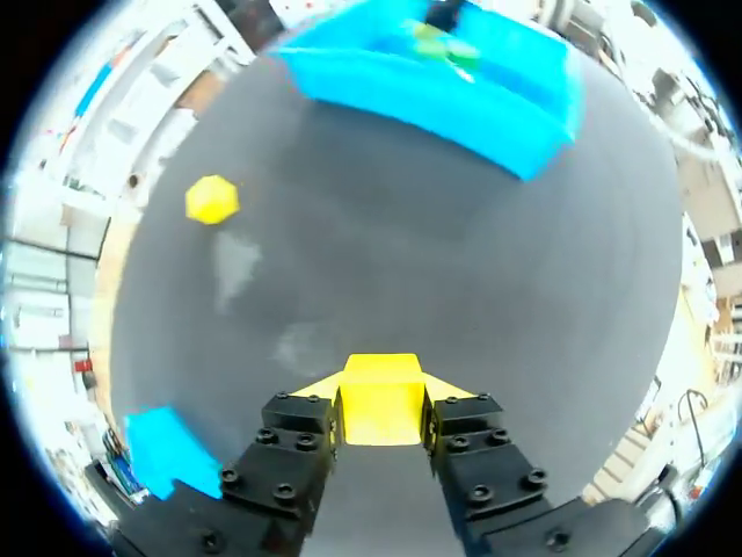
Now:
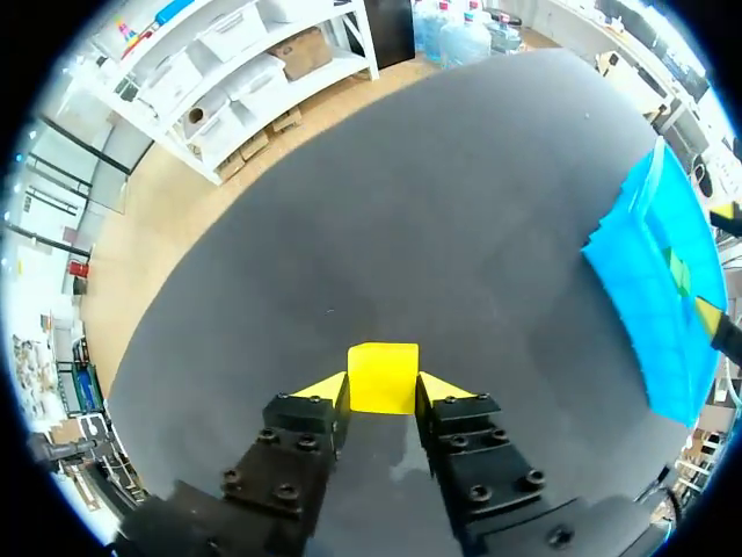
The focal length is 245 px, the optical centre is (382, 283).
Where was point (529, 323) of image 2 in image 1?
[278, 157]
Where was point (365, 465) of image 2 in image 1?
[207, 307]
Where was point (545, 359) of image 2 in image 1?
[297, 170]
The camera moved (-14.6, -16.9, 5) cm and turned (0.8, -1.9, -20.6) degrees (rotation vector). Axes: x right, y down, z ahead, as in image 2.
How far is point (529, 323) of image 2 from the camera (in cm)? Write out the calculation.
Match in image 1: (278, 157)
Lens distortion: too large to triangulate
Estimated depth ≈ 14.7 cm
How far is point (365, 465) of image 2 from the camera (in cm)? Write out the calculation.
Match in image 1: (207, 307)
Lens distortion: too large to triangulate
Estimated depth ≈ 14.4 cm
